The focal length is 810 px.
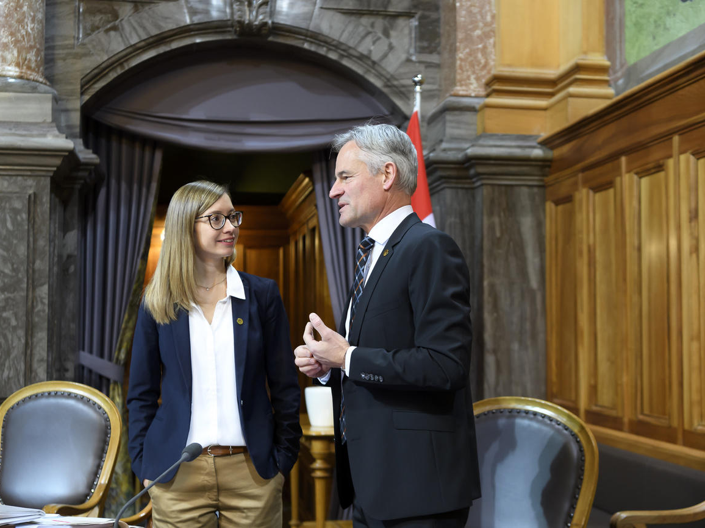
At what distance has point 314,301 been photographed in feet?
26.0

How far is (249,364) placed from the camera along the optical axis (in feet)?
7.73

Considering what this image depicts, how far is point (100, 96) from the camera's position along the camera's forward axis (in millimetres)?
4762

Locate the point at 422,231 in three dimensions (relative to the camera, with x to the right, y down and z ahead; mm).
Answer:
(156, -72, 1797)

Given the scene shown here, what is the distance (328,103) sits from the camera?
16.6 ft

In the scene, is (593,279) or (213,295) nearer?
(213,295)

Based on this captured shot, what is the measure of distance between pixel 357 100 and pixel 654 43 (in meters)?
1.85

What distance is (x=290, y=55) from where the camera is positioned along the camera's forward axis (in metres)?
5.02

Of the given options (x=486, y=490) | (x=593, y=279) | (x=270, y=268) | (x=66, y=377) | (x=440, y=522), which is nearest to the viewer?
(x=440, y=522)

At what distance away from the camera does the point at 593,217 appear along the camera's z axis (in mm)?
3916

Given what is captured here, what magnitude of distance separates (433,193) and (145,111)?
5.85ft

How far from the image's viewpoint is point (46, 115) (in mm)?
4174

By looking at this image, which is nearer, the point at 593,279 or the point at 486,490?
the point at 486,490

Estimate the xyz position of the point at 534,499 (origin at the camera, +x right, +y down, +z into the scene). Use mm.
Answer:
(590, 762, 2623)

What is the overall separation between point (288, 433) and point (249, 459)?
0.53ft

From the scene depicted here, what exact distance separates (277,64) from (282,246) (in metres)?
5.16

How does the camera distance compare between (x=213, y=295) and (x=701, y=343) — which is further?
(x=701, y=343)

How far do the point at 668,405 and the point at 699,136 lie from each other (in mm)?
1077

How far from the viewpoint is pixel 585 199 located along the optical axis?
3.96 metres

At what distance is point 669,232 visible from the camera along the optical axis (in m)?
3.25

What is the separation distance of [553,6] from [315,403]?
8.60 ft

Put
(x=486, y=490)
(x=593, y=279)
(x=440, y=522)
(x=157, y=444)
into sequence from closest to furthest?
(x=440, y=522), (x=157, y=444), (x=486, y=490), (x=593, y=279)

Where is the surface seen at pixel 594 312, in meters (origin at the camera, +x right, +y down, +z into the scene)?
(1.18, 0.23, 3.93)
